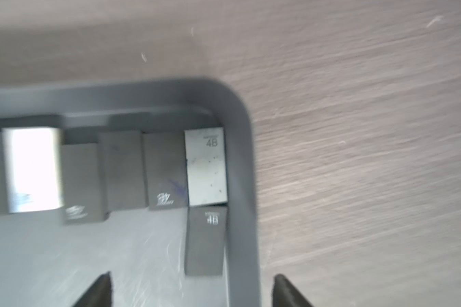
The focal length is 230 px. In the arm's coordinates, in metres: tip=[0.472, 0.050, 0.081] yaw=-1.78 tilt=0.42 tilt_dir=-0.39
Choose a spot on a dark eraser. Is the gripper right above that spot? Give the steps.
Dark eraser: at (204, 242)
Where the gripper would land: (192, 230)
Gap right in the image ≈ 0.008 m
Gap up in the image ≈ -0.008 m
Image right, in the arm's axes = (cos(yaw), sin(yaw)) = (cos(-1.78), sin(-1.78)) = (-0.208, -0.978)
Image up, in the arm's axes = (-sin(yaw), cos(yaw)) = (0.978, -0.208)
Move = gap right * image right + gap up * image up = 0.008 * (-0.208, -0.978) + (-0.008) * (0.978, -0.208) = (-0.009, -0.006) m
Goal = tip + move = (0.472, 0.050) + (-0.009, -0.006) = (0.463, 0.044) m
Length of the move = sqrt((-0.009)^2 + (-0.006)^2) = 0.011 m
Lined up (within 0.02 m)? 0.011 < 0.02, so yes
